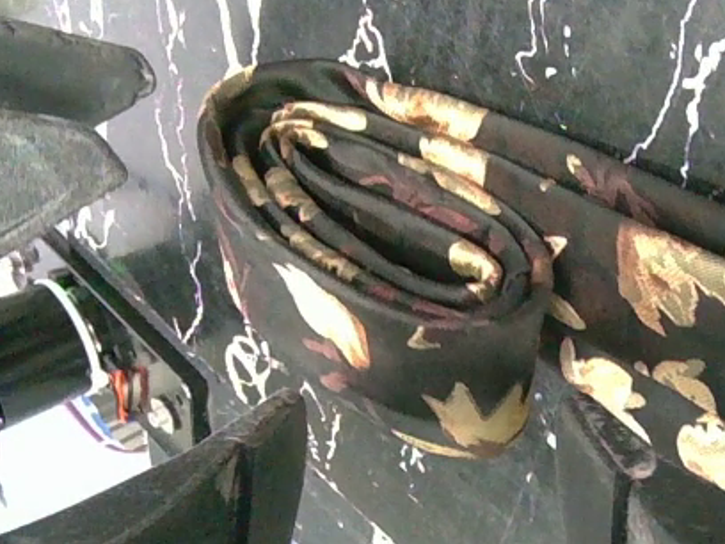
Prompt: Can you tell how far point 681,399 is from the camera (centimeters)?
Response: 14.9

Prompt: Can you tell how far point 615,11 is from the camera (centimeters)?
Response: 14.4

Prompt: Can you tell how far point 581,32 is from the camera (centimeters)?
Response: 15.1

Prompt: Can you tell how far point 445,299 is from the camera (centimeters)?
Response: 15.4

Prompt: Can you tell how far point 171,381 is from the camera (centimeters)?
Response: 36.9

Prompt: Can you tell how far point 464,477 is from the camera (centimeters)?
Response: 23.1

